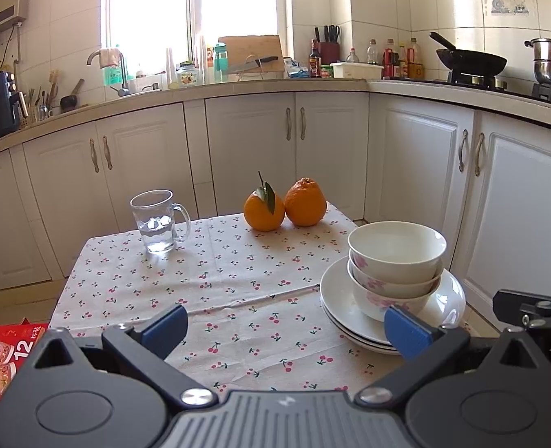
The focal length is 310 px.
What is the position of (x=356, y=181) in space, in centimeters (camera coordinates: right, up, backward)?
(40.1, 21.2, -147.0)

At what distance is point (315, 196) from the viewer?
563mm

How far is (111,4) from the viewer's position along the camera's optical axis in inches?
47.23

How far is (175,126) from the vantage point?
1122 mm

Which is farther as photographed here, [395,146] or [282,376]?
[395,146]

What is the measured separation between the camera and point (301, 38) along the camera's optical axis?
1.53 meters

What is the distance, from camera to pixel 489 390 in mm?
46

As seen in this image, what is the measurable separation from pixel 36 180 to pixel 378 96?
154.2 cm

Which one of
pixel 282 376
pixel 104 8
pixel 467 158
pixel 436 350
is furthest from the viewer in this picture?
pixel 104 8

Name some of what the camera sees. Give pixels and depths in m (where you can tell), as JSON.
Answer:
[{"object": "cherry-print tablecloth", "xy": [224, 271], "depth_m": 0.466}, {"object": "glass mug", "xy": [158, 221]}, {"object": "stacked bowls", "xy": [395, 261]}, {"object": "plates", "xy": [451, 300], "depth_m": 0.323}]

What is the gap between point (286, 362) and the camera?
0.30 meters

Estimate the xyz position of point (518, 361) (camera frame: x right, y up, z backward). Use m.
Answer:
(0.070, -0.039, -0.060)

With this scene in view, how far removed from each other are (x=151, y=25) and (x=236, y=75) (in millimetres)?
626

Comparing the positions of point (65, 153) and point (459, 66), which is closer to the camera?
point (459, 66)

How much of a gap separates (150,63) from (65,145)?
719 millimetres

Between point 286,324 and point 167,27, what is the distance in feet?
5.68

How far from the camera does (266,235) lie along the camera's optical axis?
567mm

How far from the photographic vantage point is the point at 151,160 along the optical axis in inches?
45.10
